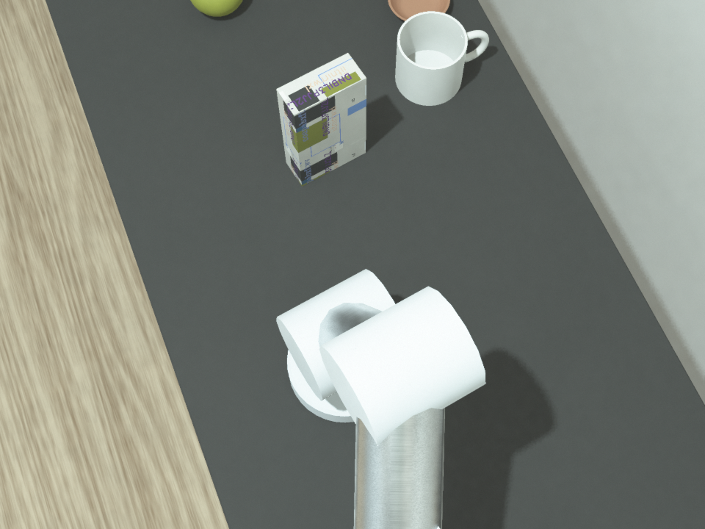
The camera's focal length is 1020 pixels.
Q: What's the distance from my viewpoint to the mug at (433, 50)?
(a) 9.1 feet (b) 18.4 feet (c) 4.5 feet (d) 37.3 feet
A: c
Q: What's the distance from my viewpoint to point (8, 405)?
(a) 14.1 feet (b) 62.9 feet (c) 29.8 feet (d) 6.7 feet
A: d
Q: What's the distance from my viewpoint to the box at (324, 118)?
(a) 3.9 feet (b) 1.2 feet (c) 2.2 feet
A: a
Q: What's the distance from my viewpoint to point (348, 150)?
(a) 2.2 feet (b) 8.2 feet (c) 4.2 feet (d) 1.1 feet
A: c
Q: What's the distance from my viewpoint to point (312, 176)?
(a) 4.2 feet (b) 6.8 feet
A: a
Q: What's the distance from my viewpoint to point (193, 319)?
(a) 5.7 feet (b) 4.0 feet
A: b
Q: Find the distance between point (363, 330) and the camera.
(a) 2.9 feet (b) 4.4 feet
A: a
Q: Let me know the depth of point (335, 433).
(a) 7.9 feet (b) 3.8 feet
A: b
